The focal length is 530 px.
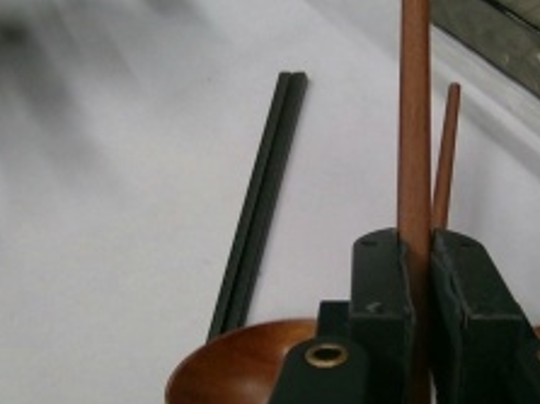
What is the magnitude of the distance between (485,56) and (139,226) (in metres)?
0.167

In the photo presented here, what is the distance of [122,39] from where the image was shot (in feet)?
1.021

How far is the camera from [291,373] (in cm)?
6.3

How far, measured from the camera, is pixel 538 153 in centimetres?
19.4

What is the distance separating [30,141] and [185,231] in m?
0.108

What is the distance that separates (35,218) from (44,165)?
0.101 feet

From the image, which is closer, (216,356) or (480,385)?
(480,385)

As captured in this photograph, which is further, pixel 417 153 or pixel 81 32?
pixel 81 32

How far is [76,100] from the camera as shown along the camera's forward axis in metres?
0.289

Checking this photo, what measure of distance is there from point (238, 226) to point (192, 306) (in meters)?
0.035

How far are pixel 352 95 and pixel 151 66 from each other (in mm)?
112

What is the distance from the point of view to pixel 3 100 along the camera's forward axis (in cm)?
30.4

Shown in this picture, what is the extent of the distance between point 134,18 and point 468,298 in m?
0.294

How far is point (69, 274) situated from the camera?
22.2 cm

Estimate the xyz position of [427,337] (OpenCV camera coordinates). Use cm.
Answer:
(2.6, 2.3, 8.4)

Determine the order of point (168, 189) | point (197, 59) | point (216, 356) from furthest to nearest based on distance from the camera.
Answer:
point (197, 59), point (168, 189), point (216, 356)

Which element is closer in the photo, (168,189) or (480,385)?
(480,385)

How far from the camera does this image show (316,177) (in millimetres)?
217

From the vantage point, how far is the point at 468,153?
0.203 meters

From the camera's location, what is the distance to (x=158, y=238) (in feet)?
0.725

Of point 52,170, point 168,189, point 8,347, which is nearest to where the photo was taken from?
point 8,347

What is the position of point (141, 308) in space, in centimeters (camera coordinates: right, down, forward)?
(-4.6, 4.0, 20.3)

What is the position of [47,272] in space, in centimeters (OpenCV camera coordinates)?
(-8.7, 2.9, 22.7)
